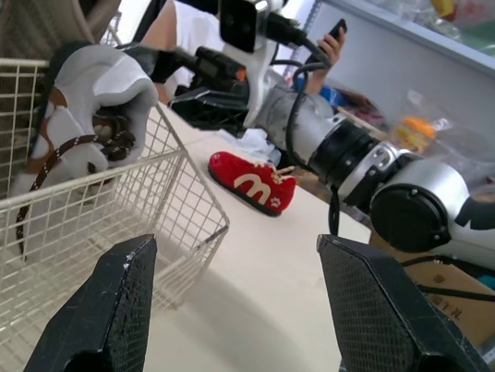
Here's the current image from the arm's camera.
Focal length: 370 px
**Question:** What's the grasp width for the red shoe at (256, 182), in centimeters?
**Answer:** 6.4 centimeters.

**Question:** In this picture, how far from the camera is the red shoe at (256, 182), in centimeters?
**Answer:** 59.9 centimeters.

